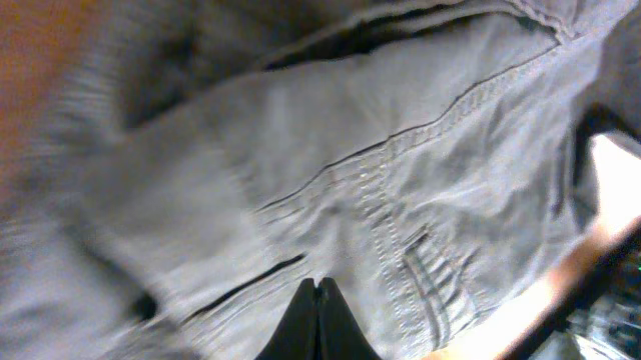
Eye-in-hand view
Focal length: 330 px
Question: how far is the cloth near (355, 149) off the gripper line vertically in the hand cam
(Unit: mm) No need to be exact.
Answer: 34 up

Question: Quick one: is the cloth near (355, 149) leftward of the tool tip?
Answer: No.

